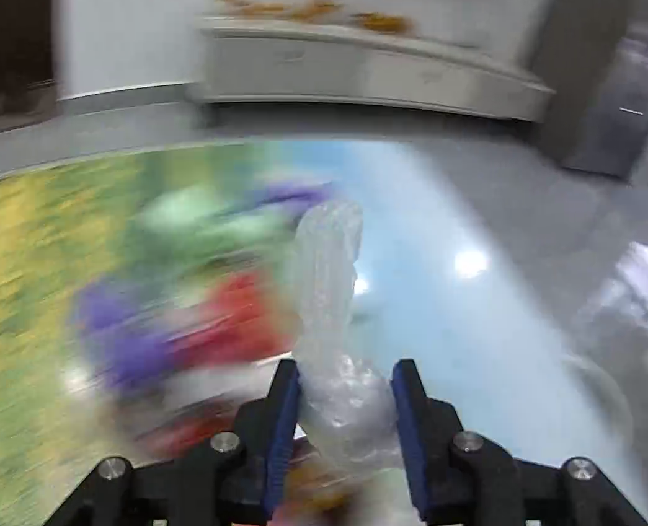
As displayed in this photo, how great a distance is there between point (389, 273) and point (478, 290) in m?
0.090

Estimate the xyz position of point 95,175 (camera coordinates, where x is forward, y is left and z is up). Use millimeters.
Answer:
(357, 251, 96)

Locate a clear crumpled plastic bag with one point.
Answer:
[328,274]

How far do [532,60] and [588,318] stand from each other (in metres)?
1.650

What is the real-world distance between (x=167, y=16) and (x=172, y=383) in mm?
1542

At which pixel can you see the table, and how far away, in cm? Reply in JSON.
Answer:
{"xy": [477, 349], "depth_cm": 29.0}

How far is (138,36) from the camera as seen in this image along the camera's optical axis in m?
1.220

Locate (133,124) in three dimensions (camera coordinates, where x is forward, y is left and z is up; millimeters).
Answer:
(1330, 777, 559)

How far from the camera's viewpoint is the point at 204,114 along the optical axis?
140.9 centimetres

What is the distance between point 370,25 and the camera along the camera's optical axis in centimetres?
138.8

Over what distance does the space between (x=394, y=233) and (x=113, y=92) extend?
5.104ft

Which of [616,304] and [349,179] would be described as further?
[616,304]

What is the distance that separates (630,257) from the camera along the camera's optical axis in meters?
1.404

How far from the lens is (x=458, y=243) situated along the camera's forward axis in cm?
38.3

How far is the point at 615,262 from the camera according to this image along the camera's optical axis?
1.331 meters

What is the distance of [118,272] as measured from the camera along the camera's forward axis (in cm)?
28.0

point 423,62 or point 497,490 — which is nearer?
point 497,490

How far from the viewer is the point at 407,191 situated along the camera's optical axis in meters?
0.432

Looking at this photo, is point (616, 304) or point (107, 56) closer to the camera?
point (616, 304)
